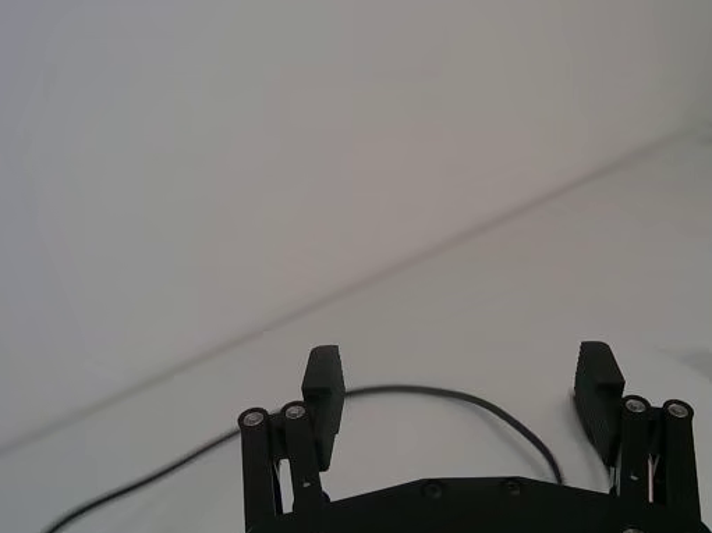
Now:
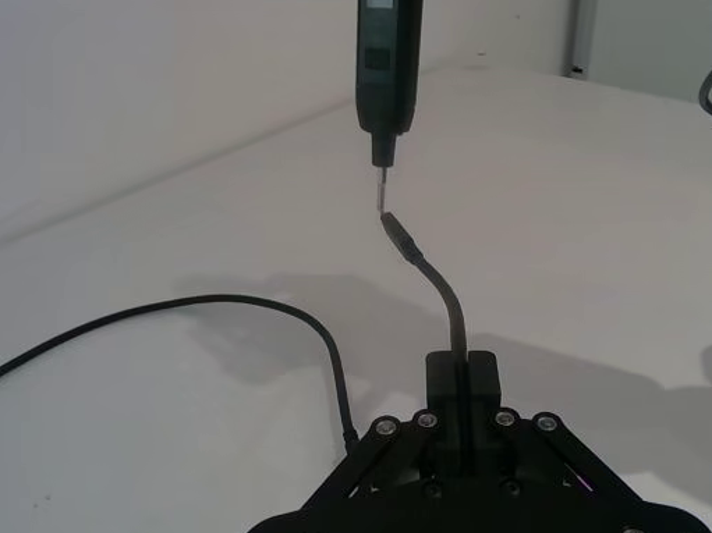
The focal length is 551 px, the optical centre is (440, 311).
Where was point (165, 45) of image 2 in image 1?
[416, 146]
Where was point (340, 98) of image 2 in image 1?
[559, 176]
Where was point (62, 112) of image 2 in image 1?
[336, 210]
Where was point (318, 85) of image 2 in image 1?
[539, 166]
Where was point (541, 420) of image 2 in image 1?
on the gripper
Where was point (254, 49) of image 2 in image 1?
[486, 140]
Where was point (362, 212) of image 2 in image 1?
[598, 293]
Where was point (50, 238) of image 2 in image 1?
[319, 316]
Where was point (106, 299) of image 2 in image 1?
[370, 375]
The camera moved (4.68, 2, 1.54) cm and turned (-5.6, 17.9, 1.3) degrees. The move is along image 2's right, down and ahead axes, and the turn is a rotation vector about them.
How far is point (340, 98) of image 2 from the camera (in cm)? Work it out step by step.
Same point in image 1: (559, 176)
Lens distortion: small
Without the rotation = (559, 176) rotated by (5.6, -17.9, -1.3) degrees = (382, 119)
Parallax in x = 382 − 340 = 42 px
Pixels from centre = 382 − 440 = -58 px
Depth = (focal length × move right − pixels from centre × move ahead) ÷ parallax = (551 × 4.68 − (-58) × 1.54) ÷ 42 = (2578.68 − (-89.32)) ÷ 42 = 2668 ÷ 42 = 63.5 cm
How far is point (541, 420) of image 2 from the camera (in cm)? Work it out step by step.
Same point in image 1: it moves with the camera, so can't triangulate
Depth by eye ≈ 14.6 cm
